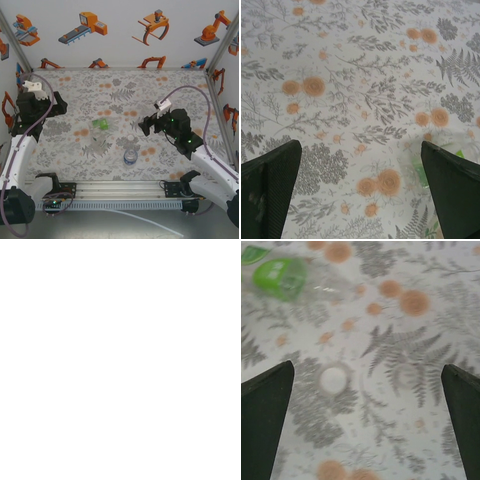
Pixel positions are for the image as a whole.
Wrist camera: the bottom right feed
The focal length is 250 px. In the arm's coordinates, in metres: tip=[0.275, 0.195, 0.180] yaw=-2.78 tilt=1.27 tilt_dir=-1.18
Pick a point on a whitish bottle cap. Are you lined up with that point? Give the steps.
Whitish bottle cap: at (333, 379)
Where the gripper would land if lowered straight down: (382, 406)
Error right in the image: about -0.062 m
Error up in the image: about 0.034 m
Image right, in the arm's axes = (cos(yaw), sin(yaw)) = (cos(-2.78), sin(-2.78)) = (-0.935, -0.354)
Image up, in the arm's axes = (-sin(yaw), cos(yaw)) = (0.354, -0.935)
Move = error right * image right + error up * image up = -0.062 * (-0.935, -0.354) + 0.034 * (0.354, -0.935) = (0.070, -0.010) m
Goal = tip + move = (0.275, 0.195) + (0.070, -0.010) = (0.345, 0.185) m
Length of the move = sqrt(0.070^2 + (-0.010)^2) = 0.071 m
Lined up (within 0.02 m)? 0.071 >= 0.02, so no
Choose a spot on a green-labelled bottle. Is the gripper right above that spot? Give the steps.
Green-labelled bottle: at (286, 278)
Where the gripper would land if lowered straight down: (382, 406)
Error right in the image: about -0.119 m
Error up in the image: about 0.155 m
Image right, in the arm's axes = (cos(yaw), sin(yaw)) = (cos(-2.78), sin(-2.78)) = (-0.935, -0.354)
Image up, in the arm's axes = (-sin(yaw), cos(yaw)) = (0.354, -0.935)
Move = error right * image right + error up * image up = -0.119 * (-0.935, -0.354) + 0.155 * (0.354, -0.935) = (0.166, -0.103) m
Goal = tip + move = (0.275, 0.195) + (0.166, -0.103) = (0.441, 0.092) m
Length of the move = sqrt(0.166^2 + (-0.103)^2) = 0.195 m
Lined up (within 0.02 m)? 0.195 >= 0.02, so no
